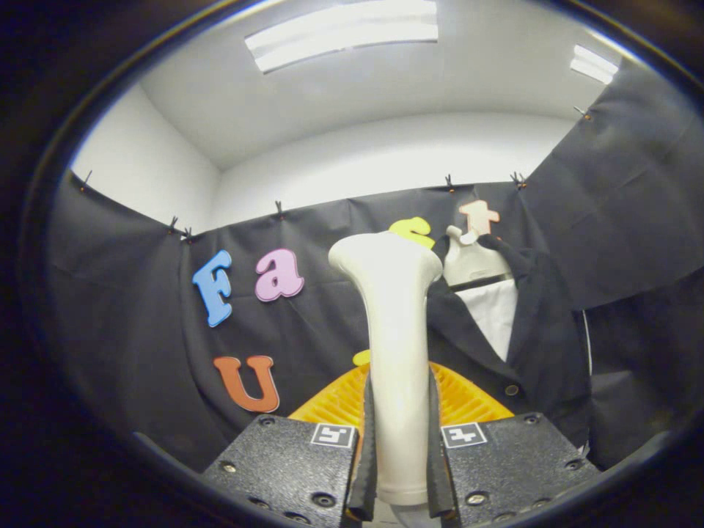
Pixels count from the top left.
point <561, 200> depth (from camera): 674 mm.
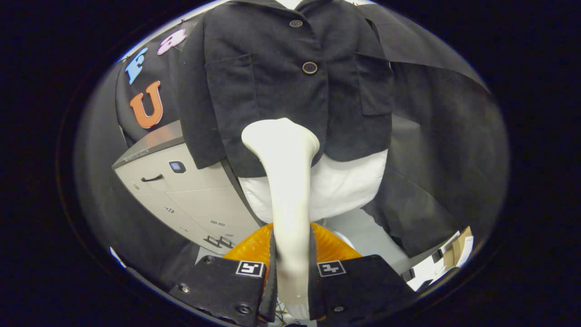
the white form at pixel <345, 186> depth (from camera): 323 mm.
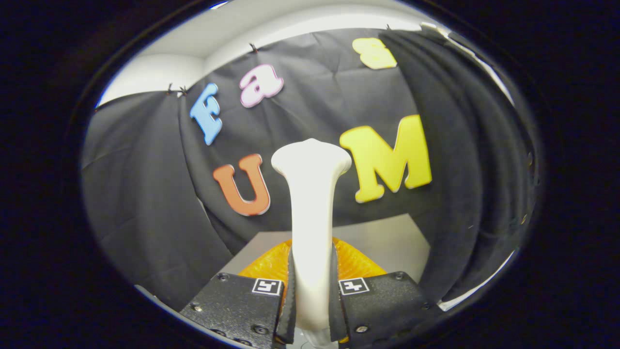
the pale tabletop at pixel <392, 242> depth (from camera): 305 mm.
